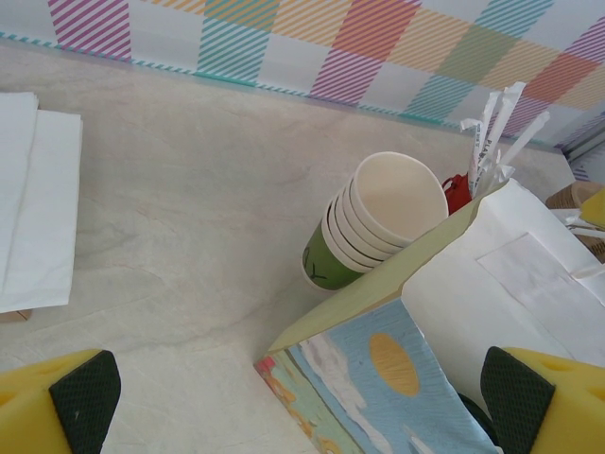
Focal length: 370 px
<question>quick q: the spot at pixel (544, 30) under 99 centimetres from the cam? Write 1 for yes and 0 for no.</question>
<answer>1</answer>
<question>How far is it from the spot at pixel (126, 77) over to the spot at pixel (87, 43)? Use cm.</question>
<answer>6.9 centimetres</answer>
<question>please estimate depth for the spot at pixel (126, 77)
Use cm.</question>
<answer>47.8 centimetres</answer>
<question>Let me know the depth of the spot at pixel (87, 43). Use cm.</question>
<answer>48.1 centimetres</answer>
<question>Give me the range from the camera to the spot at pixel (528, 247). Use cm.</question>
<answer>21.3 centimetres</answer>
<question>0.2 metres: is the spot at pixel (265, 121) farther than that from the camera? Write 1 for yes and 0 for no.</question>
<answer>1</answer>
